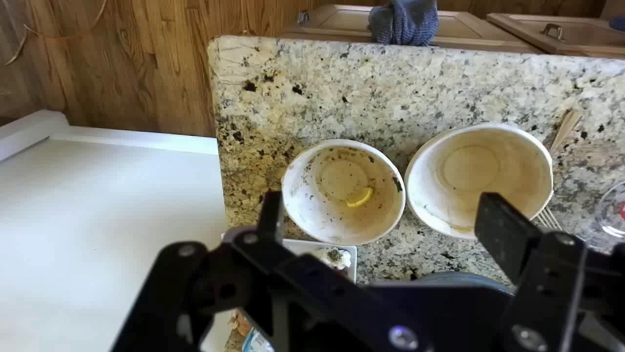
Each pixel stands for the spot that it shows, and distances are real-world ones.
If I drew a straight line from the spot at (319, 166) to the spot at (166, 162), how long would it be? 113.7 centimetres
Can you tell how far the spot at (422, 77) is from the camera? 53.2 centimetres
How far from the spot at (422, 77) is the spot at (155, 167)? 130.3 centimetres
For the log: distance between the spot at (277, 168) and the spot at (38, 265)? 83.9 centimetres
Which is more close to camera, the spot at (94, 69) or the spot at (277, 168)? The spot at (277, 168)
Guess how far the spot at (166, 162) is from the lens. 156.2 centimetres
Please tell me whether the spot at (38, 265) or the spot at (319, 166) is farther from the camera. The spot at (38, 265)
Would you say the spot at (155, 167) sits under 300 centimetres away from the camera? Yes
